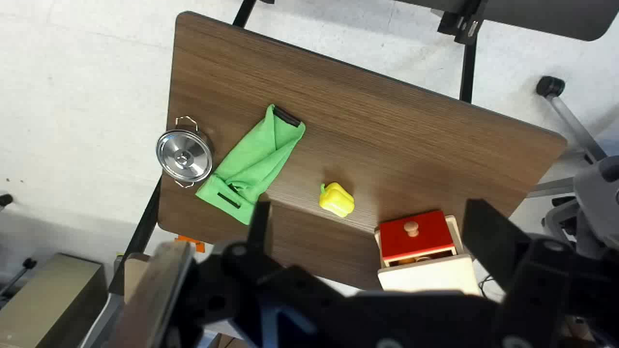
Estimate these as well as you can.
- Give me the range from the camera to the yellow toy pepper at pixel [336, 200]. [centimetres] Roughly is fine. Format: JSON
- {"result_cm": 62}
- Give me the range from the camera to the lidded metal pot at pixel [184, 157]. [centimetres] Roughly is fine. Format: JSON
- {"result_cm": 61}
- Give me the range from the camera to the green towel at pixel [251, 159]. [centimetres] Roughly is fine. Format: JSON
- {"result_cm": 62}
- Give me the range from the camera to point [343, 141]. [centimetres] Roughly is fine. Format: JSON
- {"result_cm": 59}
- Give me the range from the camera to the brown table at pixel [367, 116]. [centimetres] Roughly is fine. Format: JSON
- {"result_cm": 57}
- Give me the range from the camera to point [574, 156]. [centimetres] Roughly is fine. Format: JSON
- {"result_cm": 128}
